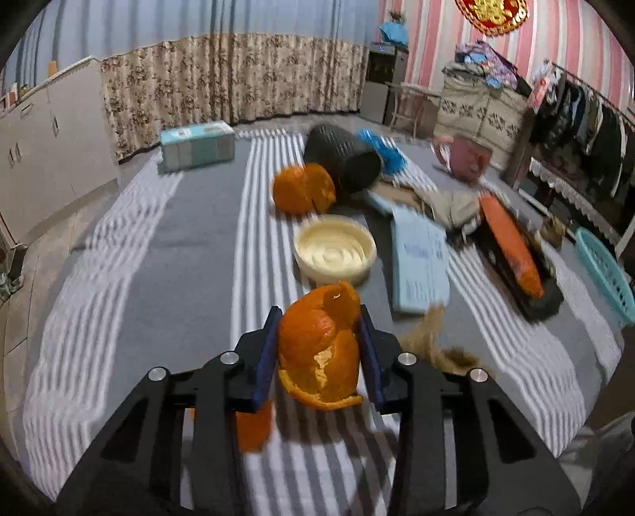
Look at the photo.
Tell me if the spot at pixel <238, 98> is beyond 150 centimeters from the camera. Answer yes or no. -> yes
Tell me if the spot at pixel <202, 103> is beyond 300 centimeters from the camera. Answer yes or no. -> no
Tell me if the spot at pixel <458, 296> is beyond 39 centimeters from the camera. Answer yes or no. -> no
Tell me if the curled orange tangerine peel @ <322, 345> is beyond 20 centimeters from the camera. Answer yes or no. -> no
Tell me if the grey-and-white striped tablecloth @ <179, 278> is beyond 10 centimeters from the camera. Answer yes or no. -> yes
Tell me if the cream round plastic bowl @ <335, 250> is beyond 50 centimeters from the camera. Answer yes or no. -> no
